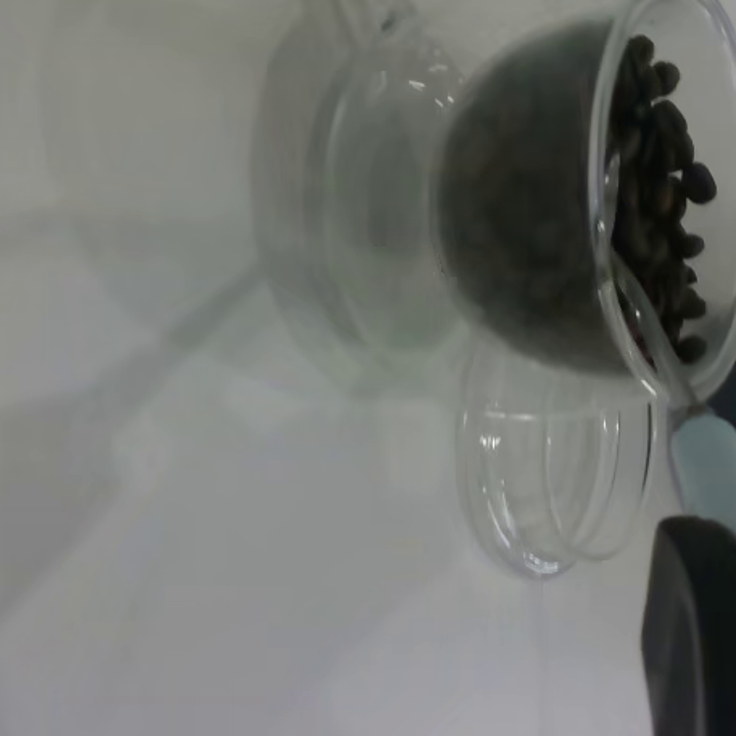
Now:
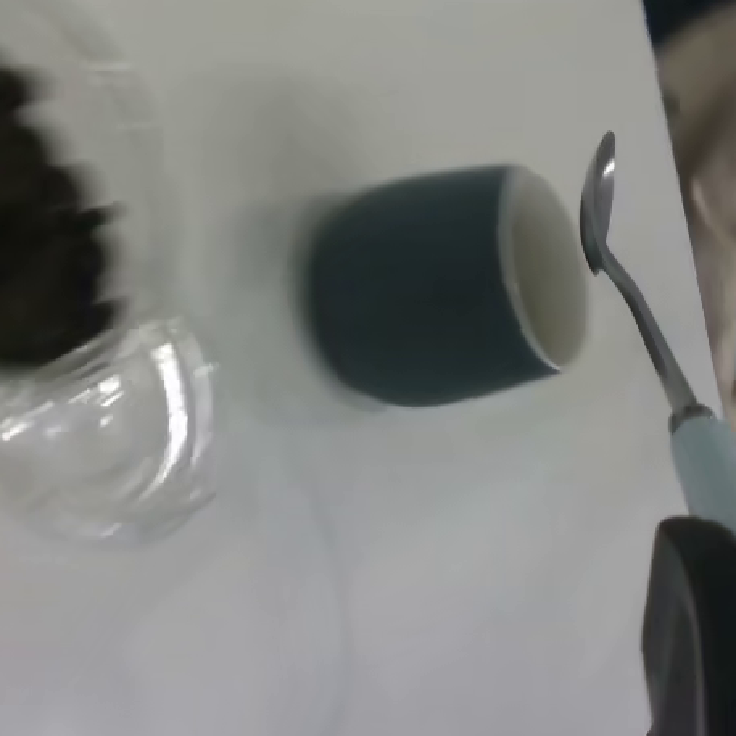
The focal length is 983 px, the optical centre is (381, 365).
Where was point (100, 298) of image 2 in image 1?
[681, 333]
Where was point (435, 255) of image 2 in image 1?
out of view
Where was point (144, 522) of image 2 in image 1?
[530, 560]
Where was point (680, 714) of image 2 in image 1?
on the gripper
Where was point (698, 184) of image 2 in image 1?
out of view
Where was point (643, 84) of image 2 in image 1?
out of view
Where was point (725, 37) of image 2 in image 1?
out of view
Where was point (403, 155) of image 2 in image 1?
out of view
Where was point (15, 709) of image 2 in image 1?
[417, 695]
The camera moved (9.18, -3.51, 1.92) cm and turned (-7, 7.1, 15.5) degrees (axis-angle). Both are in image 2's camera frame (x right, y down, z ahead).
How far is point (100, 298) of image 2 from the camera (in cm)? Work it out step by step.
In image 1: (681, 333)
Lens distortion: small
Without the rotation = (681, 333) rotated by (7, -7.1, -15.5) degrees = (522, 153)
Parallax in x = 522 - 100 = 422 px
Pixels from centre = 522 - 381 = 141 px
Depth = (focal length * move right - pixels from centre * move ahead) / parallax = (983 * 9.18 - 141 * 1.92) / 422 = (9023.94 - 270.72) / 422 = 8753.22 / 422 = 20.7 cm
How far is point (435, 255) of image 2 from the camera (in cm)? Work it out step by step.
In image 1: out of view, so can't triangulate
Depth by eye ≈ 36.2 cm
